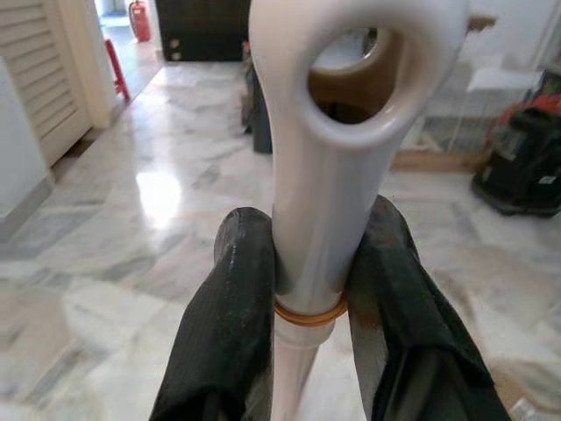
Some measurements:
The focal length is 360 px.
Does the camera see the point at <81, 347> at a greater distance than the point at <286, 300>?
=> yes
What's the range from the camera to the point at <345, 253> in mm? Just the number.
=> 79
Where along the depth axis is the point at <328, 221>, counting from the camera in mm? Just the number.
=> 70
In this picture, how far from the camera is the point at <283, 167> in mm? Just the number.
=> 66
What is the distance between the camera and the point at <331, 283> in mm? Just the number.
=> 86
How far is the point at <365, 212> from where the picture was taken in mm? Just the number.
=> 73
